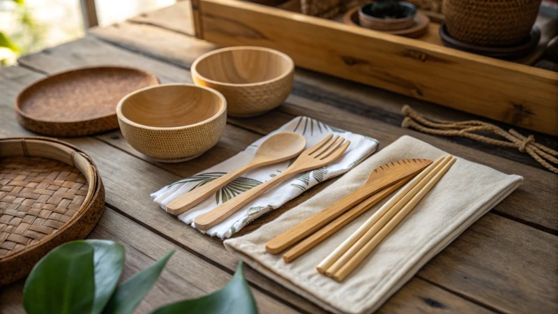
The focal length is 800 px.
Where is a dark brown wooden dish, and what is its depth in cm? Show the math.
Pixel: (78, 100)
Edges: (17, 116), (156, 77)
Span in the image = sqrt((156 - 17)**2 + (116 - 77)**2) = 144 px
Physical span ~ 16.9 cm
Distance from the camera = focal length * physical span / span in the image = 800 * 16.9 / 144 = 93.9 cm
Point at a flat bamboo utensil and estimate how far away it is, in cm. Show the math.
Pixel: (348, 202)
Edges: (267, 250), (427, 160)
Span in the image = sqrt((427 - 267)**2 + (250 - 160)**2) = 184 px
Physical span ~ 16.8 cm
Distance from the camera = focal length * physical span / span in the image = 800 * 16.8 / 184 = 73.0 cm
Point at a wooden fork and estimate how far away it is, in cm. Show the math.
Pixel: (297, 167)
Edges: (197, 226), (347, 141)
Span in the image = sqrt((347 - 197)**2 + (226 - 141)**2) = 172 px
Physical span ~ 17.0 cm
Distance from the camera = focal length * physical span / span in the image = 800 * 17.0 / 172 = 79.1 cm
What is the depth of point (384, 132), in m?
0.89
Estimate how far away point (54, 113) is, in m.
0.91
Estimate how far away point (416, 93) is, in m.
0.95
